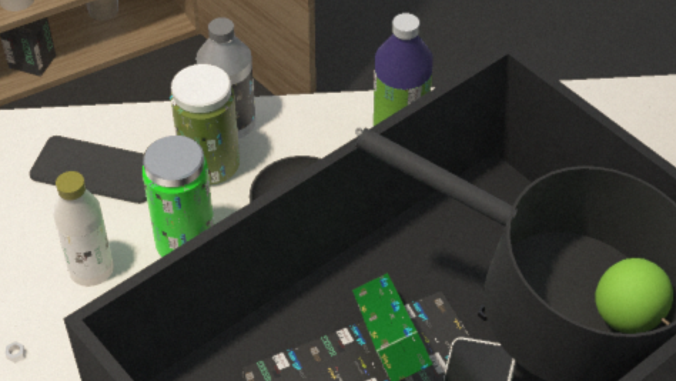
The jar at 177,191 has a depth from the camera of 136 centimeters.
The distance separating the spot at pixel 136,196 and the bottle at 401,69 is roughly 35 centimeters.
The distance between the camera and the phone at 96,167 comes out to 155 centimeters.
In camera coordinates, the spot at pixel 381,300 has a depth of 133 centimeters.
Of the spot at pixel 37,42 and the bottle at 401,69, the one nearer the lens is the bottle at 401,69.
